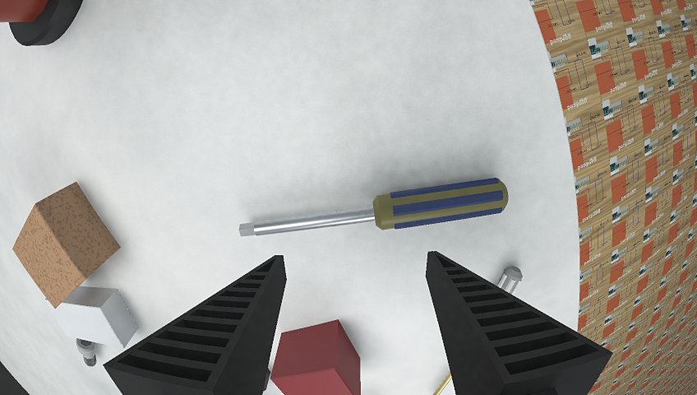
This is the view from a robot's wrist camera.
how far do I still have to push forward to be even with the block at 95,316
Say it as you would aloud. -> three centimetres
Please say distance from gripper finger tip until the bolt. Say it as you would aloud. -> thirty-two centimetres
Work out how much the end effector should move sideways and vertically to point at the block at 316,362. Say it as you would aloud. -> left: two centimetres, down: nine centimetres
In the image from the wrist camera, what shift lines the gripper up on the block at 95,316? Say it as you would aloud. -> left: twenty-one centimetres, down: nine centimetres
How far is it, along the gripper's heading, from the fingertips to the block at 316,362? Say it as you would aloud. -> two centimetres
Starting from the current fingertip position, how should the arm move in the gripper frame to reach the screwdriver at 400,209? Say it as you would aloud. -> right: two centimetres, up: one centimetre, forward: four centimetres
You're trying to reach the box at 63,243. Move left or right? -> left
